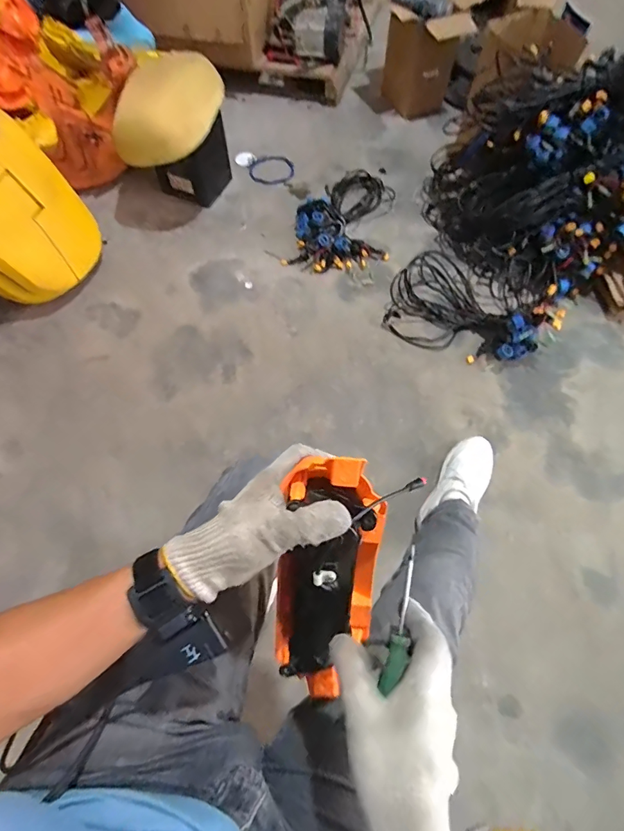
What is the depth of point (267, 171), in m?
1.419
